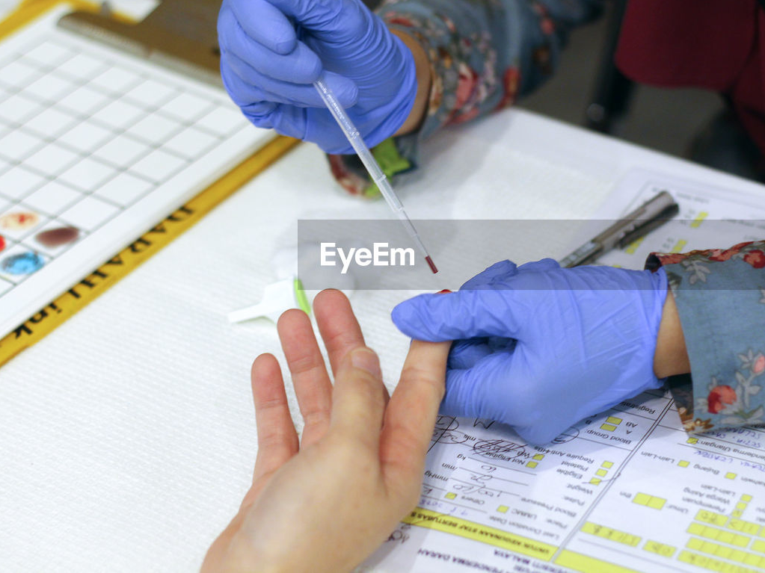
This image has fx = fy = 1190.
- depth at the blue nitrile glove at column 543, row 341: 25.8 in
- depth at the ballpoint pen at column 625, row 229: 30.6 in
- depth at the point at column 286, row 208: 32.7 in
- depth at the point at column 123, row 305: 29.9 in
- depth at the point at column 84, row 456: 26.5 in
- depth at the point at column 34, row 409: 27.5 in
